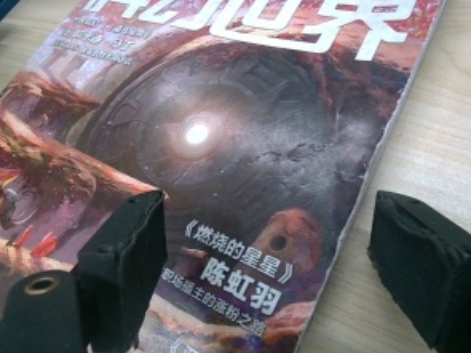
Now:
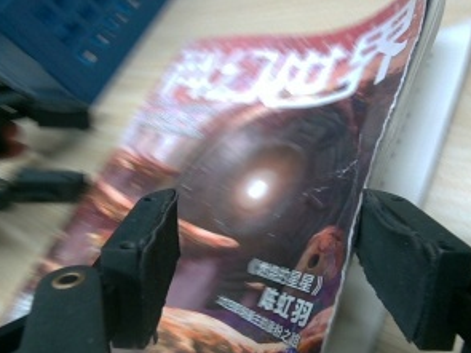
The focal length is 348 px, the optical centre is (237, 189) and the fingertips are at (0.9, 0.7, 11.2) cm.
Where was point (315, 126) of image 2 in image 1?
[273, 74]
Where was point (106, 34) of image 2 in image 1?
out of view
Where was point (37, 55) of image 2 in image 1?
out of view
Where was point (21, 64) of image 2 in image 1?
out of view
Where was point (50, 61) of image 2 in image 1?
out of view
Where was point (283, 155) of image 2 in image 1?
[230, 98]
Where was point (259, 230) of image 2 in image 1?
[197, 185]
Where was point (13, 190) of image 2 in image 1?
out of view
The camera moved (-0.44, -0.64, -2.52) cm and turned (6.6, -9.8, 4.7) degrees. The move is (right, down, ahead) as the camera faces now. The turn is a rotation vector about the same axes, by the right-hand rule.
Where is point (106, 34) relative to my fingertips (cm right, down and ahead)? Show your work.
In image 1: out of view, so can't triangulate
Estimated depth ≈ 28.4 cm
Right of the camera ≈ -10.8 cm
Down from the camera ≈ -12.8 cm
Offset = (right, down, depth) - fingertips = (-10.8, -12.8, 28.4) - (0.9, 0.7, 11.2) = (-11.7, -13.5, 17.2) cm
Between the fingers? no
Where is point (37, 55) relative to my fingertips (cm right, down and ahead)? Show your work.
In image 1: out of view, so can't triangulate
Estimated depth ≈ 24.8 cm
Right of the camera ≈ -14.4 cm
Down from the camera ≈ -9.7 cm
Offset = (right, down, depth) - fingertips = (-14.4, -9.7, 24.8) - (0.9, 0.7, 11.2) = (-15.3, -10.4, 13.6) cm
Between the fingers? no
